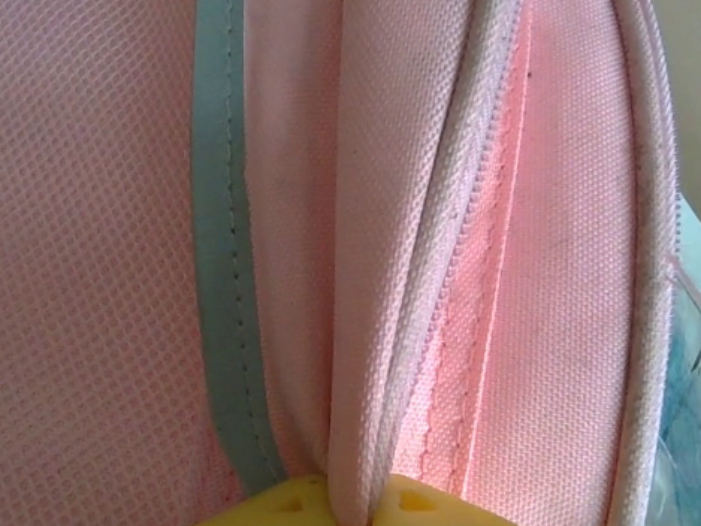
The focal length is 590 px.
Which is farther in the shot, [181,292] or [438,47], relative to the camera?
[181,292]

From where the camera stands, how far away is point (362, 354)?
7.8 centimetres

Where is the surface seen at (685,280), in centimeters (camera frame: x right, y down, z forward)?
(28.2, 1.5, 50.3)

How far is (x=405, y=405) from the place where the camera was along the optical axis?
81 mm

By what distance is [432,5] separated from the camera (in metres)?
0.092

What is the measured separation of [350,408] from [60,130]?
0.283 ft

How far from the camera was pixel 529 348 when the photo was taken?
103 mm

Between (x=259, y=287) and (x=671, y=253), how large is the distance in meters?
0.074

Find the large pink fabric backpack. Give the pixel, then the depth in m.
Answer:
(54, 229), 0.114 m

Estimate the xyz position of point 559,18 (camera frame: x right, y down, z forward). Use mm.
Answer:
(40, -47, 116)

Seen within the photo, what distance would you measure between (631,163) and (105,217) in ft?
0.333

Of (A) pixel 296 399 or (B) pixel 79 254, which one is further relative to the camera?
(B) pixel 79 254

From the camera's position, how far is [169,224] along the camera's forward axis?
0.115 metres

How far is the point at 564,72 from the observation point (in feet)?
0.376

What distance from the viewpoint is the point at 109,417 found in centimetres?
10.6

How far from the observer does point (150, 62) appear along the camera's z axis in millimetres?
127

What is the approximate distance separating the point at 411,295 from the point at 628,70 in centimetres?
7.2

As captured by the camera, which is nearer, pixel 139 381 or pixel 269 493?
pixel 269 493
